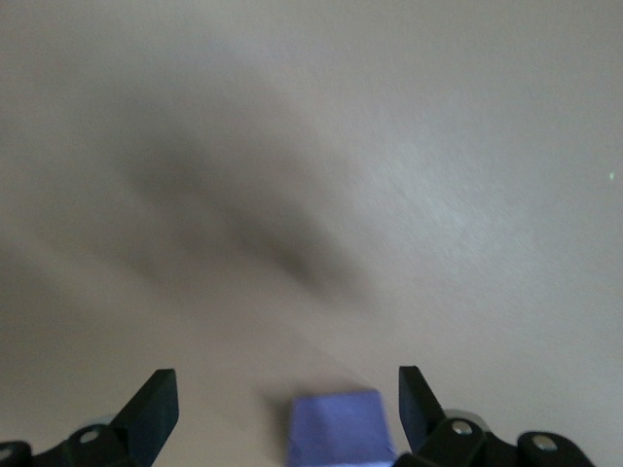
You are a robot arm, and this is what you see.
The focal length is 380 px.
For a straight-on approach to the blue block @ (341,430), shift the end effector 2.6 centimeters right and 5.5 centimeters down.
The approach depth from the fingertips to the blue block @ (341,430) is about 3.9 centimeters.
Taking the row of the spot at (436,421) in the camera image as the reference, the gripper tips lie above it.
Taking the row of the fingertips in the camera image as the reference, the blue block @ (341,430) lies below it.
